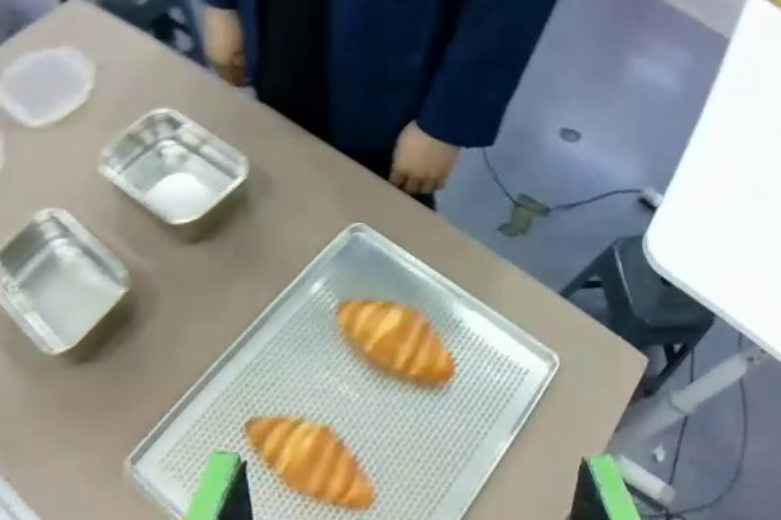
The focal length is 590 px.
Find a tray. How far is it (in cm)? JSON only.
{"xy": [465, 454], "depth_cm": 61.0}
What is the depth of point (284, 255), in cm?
69.7
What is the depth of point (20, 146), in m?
0.722
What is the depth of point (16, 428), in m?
0.542
